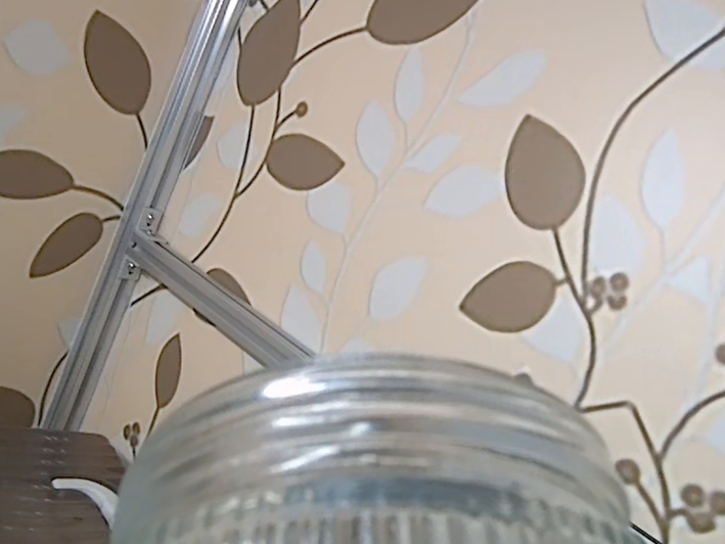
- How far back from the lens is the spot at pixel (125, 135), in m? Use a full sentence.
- The spot at pixel (125, 135) appears at a camera distance of 0.851 m.
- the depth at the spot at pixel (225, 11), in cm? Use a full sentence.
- In this image, the depth of the spot at pixel (225, 11) is roughly 86.9 cm.
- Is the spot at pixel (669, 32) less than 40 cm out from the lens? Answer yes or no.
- no
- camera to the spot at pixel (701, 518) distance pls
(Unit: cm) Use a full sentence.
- From the lens, the spot at pixel (701, 518) is about 49.6 cm away.
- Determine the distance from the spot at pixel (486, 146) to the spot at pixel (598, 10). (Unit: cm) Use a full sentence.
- A straight line from the spot at pixel (486, 146) to the spot at pixel (598, 10) would be 14.3 cm long.
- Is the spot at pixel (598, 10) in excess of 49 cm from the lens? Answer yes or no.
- yes
